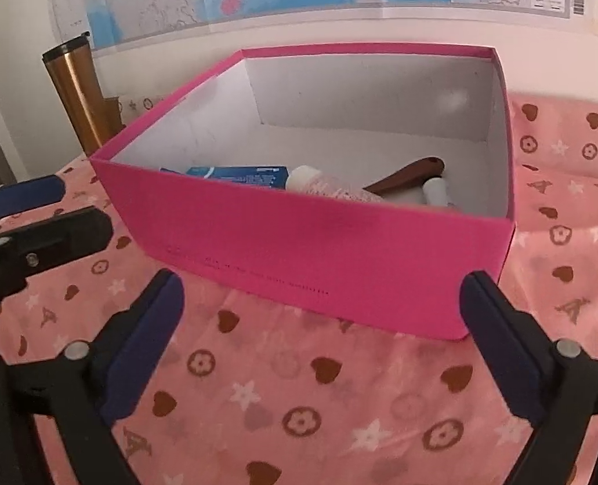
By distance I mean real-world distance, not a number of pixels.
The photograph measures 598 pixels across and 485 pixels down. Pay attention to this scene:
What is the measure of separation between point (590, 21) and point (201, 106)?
42.8 cm

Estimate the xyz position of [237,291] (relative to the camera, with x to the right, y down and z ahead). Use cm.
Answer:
(-4.7, 3.8, 26.8)

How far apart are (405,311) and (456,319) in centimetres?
3.0

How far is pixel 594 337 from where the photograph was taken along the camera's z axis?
166 mm

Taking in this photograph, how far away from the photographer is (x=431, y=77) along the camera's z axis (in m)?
0.31

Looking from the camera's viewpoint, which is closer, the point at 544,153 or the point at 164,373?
the point at 164,373

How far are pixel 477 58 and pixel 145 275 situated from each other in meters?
0.37

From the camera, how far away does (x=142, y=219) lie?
0.27 metres

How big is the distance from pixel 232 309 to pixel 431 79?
0.28 metres

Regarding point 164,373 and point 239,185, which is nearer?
point 239,185

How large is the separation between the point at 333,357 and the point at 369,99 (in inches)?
10.84

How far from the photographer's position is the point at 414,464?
154 mm

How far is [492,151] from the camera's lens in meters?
0.27

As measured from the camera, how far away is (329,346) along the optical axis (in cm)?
22.1

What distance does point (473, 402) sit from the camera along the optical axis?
0.17 metres

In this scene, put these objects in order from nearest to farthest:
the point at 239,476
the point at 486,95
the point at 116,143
the point at 239,476 < the point at 116,143 < the point at 486,95

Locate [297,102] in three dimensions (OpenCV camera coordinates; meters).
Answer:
(-0.003, -0.166, 0.403)

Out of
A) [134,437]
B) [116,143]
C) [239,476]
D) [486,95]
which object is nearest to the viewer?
[239,476]

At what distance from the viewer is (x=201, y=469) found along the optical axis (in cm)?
16.9

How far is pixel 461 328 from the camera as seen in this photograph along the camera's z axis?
19.1cm

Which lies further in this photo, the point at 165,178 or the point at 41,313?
the point at 41,313

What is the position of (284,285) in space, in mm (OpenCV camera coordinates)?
(-10, 28, 234)

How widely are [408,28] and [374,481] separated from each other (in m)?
0.40
